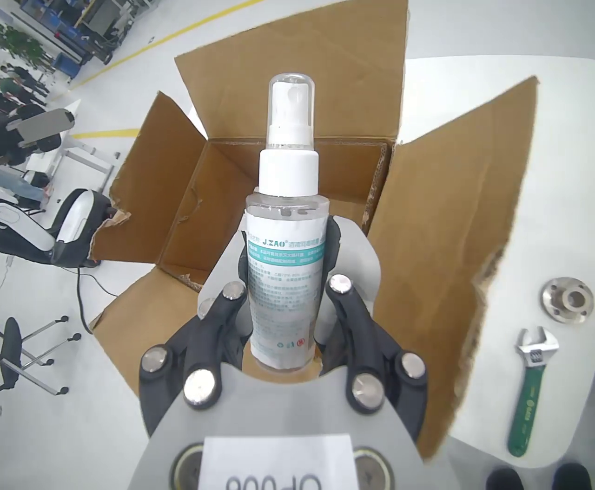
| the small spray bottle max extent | 0.142 m |
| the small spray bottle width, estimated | 0.036 m |
